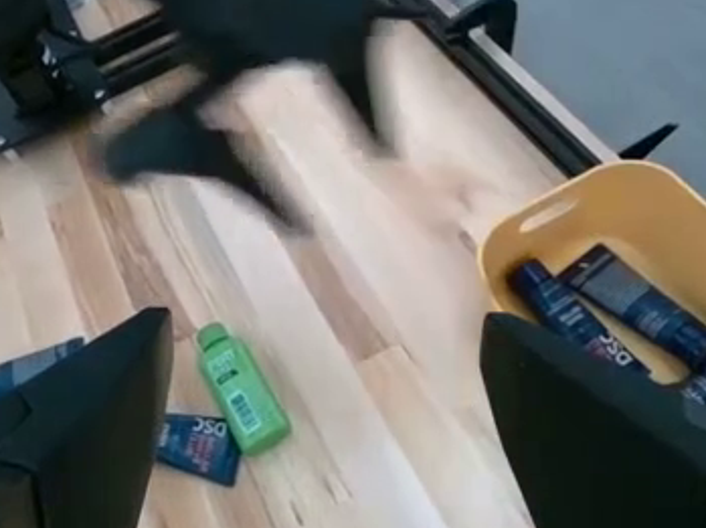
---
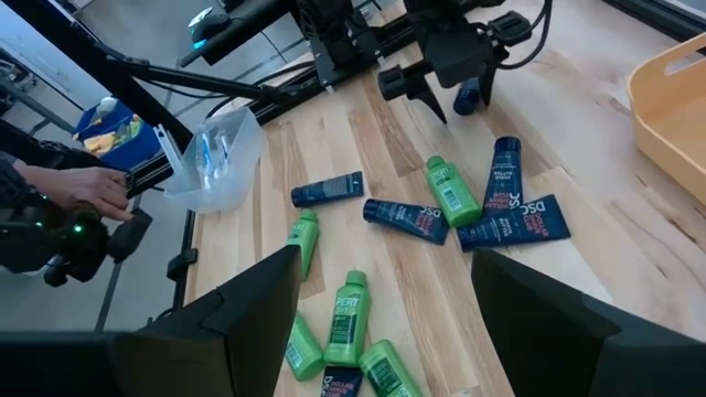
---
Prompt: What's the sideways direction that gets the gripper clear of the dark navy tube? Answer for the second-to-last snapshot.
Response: right

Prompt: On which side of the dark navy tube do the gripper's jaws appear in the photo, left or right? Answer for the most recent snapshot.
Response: left

